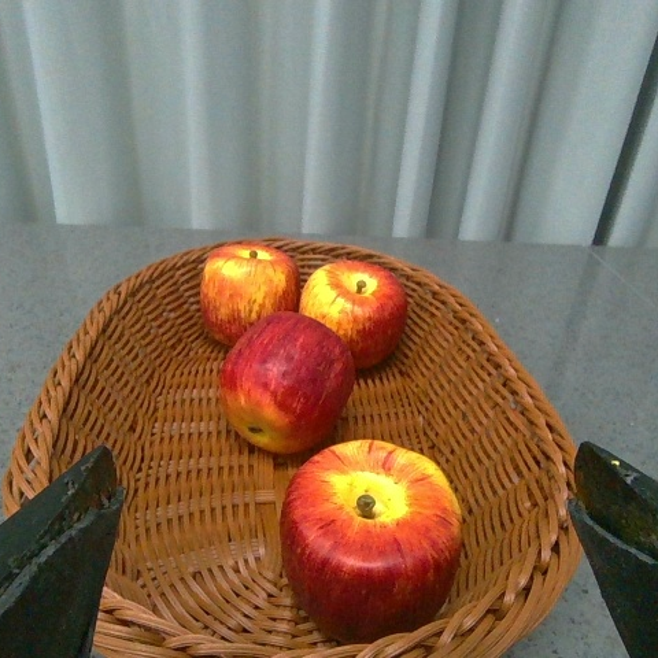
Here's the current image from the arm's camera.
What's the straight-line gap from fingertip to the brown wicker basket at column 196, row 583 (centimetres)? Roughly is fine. 16
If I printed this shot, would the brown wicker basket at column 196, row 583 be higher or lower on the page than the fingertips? lower
